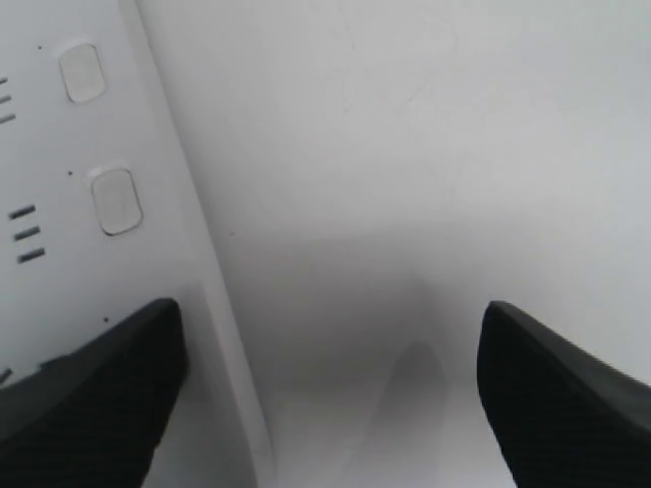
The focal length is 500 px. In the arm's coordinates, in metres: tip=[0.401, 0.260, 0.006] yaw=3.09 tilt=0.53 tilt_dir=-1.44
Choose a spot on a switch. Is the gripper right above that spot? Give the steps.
Switch: at (118, 208)
Spot straight below the gripper: (336, 351)
Error right in the picture ≈ -0.056 m
Error up in the picture ≈ 0.037 m
Picture right, in the arm's axes = (cos(yaw), sin(yaw)) = (cos(3.09), sin(3.09)) = (-0.999, 0.052)
Picture up, in the arm's axes = (-sin(yaw), cos(yaw)) = (-0.052, -0.999)
Move = error right * picture right + error up * picture up = -0.056 * (-0.999, 0.052) + 0.037 * (-0.052, -0.999) = (0.054, -0.040) m
Goal = tip + move = (0.401, 0.260) + (0.054, -0.040) = (0.455, 0.220) m
Distance to move = sqrt(0.054^2 + (-0.040)^2) = 0.067 m
Lined up (within 0.02 m)? 0.067 >= 0.02, so no
